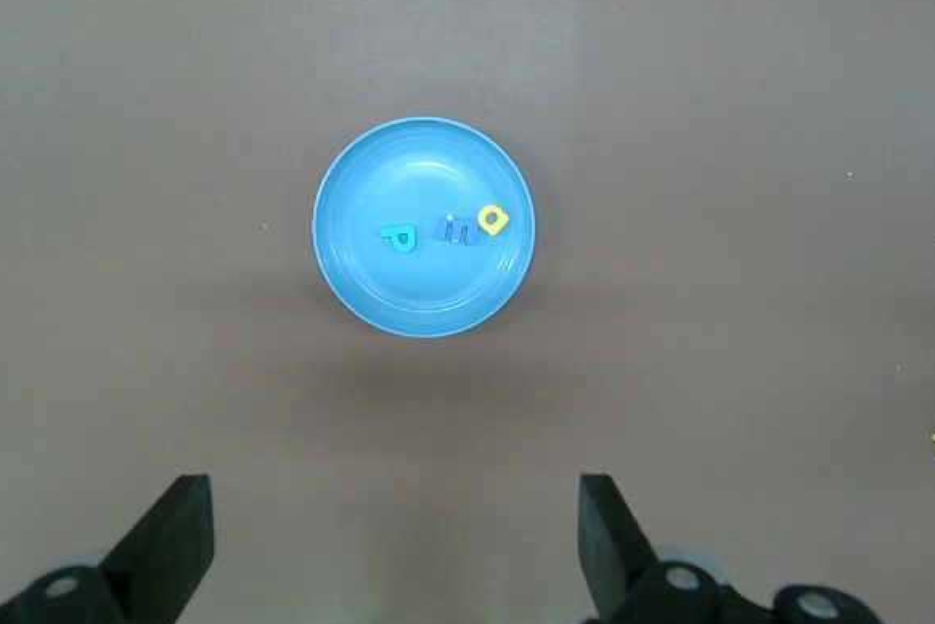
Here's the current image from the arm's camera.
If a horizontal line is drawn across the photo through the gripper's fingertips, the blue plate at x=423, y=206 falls above it.
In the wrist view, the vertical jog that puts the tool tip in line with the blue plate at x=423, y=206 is 6.9 cm up.
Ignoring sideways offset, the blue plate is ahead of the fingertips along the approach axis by 41.2 cm.
